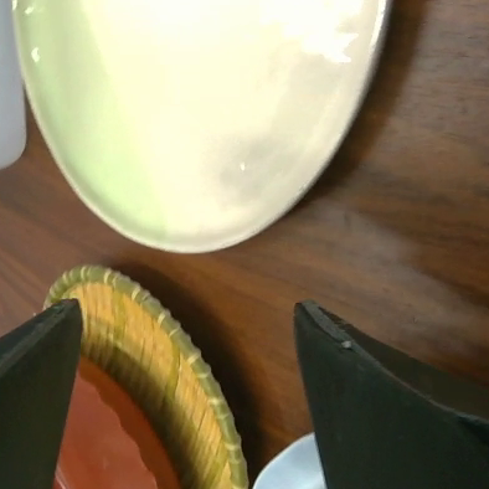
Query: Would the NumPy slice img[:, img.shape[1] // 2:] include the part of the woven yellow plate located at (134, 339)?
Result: no
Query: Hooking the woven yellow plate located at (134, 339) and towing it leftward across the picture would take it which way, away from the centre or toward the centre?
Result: away from the centre
